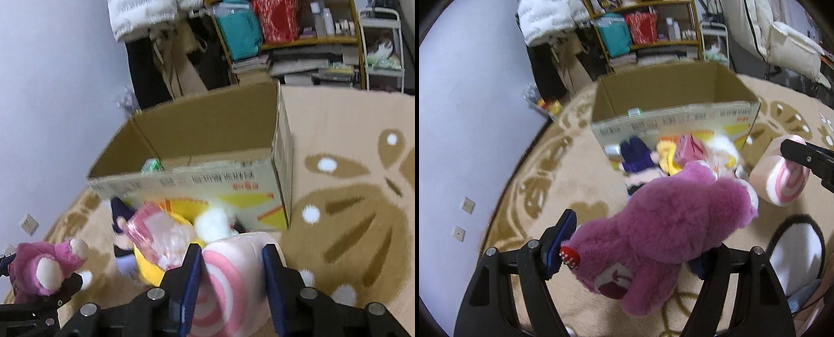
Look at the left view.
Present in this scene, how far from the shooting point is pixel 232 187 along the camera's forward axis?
20.2cm

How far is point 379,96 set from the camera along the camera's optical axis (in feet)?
1.21

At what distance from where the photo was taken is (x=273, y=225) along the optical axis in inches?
9.26

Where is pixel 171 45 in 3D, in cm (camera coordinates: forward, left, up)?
(108.3, 20.5, 65.2)

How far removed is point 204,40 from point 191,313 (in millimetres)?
1366

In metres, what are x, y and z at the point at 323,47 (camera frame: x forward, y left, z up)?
(0.910, -0.549, 0.616)

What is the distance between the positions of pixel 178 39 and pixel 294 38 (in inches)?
23.32

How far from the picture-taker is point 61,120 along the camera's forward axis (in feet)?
3.47

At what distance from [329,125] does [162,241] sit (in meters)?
0.32

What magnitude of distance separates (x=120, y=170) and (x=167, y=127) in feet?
0.33

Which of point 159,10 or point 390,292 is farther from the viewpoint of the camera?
point 159,10

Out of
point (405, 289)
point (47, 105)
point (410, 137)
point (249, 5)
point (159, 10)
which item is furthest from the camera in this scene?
point (47, 105)

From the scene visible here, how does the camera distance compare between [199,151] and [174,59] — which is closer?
[199,151]

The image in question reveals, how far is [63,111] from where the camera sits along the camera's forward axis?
3.461ft

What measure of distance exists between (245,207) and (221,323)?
0.15 metres

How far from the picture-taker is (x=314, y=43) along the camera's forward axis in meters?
0.89

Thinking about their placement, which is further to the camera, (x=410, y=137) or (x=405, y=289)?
(x=410, y=137)

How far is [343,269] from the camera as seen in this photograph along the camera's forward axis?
0.580 feet

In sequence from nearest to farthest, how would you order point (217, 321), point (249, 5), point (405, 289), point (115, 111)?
point (217, 321), point (405, 289), point (249, 5), point (115, 111)

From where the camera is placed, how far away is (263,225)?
0.780 ft

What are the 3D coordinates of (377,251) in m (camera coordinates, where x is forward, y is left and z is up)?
(0.171, -0.169, -0.081)

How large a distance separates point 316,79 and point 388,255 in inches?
42.44

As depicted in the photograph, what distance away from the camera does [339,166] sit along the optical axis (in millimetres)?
270
